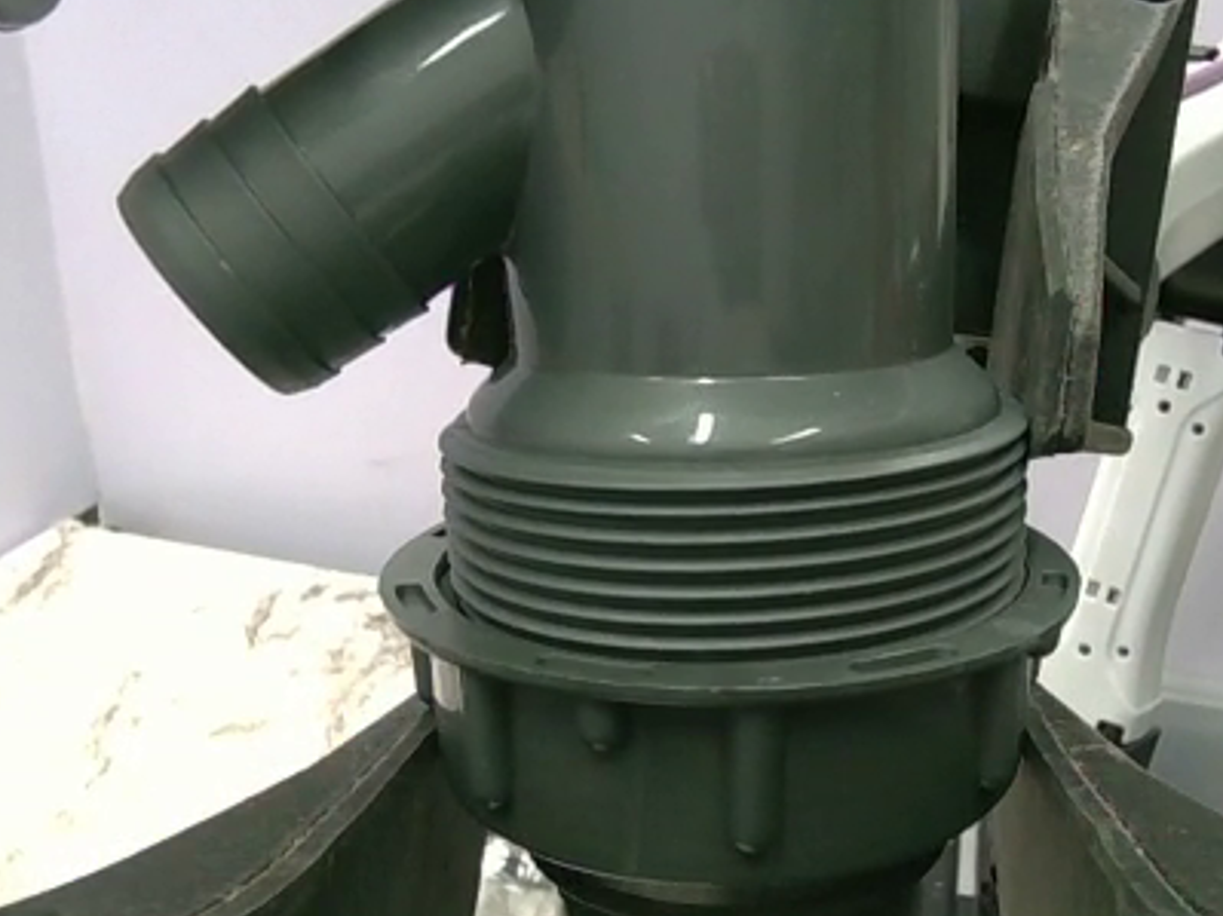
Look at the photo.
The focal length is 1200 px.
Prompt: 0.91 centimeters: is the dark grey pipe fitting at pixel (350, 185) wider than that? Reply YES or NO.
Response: YES

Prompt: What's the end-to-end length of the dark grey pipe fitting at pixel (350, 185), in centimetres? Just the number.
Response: 3.5

